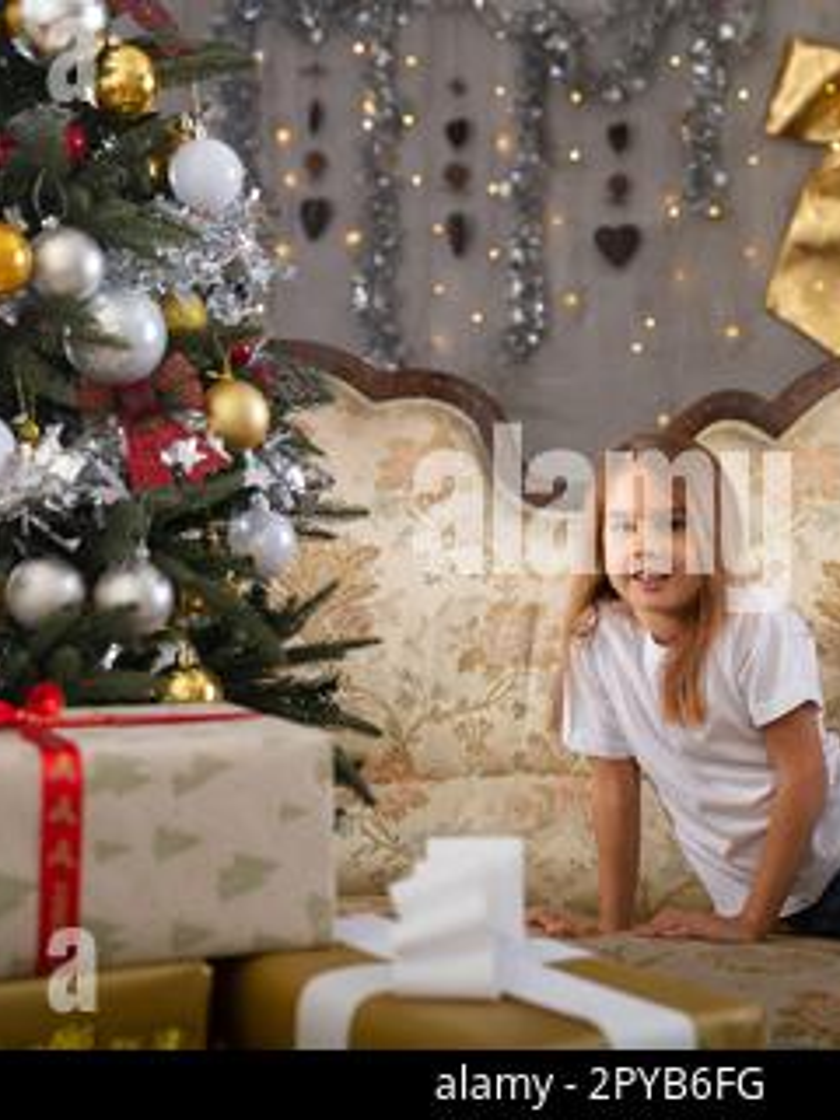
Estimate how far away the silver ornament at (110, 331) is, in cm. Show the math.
Endpoints: (65, 336), (168, 336)
Physical size ≈ 11.4 cm
Apparent size = 168 − 65 = 103 px
Focal length ≈ 1890 px
Distance from the camera = focal length × physical size ÷ apparent size = 1890 × 11.4 ÷ 103 = 209.2 cm
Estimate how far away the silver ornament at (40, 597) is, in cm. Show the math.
Endpoints: (4, 592), (85, 592)
Physical size ≈ 8.7 cm
Apparent size = 85 − 4 = 81 px
Distance from the camera = focal length × physical size ÷ apparent size = 1890 × 8.7 ÷ 81 = 203.0 cm
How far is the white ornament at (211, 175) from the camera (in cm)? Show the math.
Endpoints: (167, 174), (246, 174)
Physical size ≈ 9.3 cm
Apparent size = 246 − 167 = 79 px
Distance from the camera = focal length × physical size ÷ apparent size = 1890 × 9.3 ÷ 79 = 222.5 cm
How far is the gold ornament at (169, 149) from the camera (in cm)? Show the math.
Endpoints: (192, 116), (154, 187)
Physical size ≈ 9.8 cm
Apparent size = √((192 − 154)² + (187 − 116)²) = 81 px
Distance from the camera = focal length × physical size ÷ apparent size = 1890 × 9.8 ÷ 81 = 228.7 cm
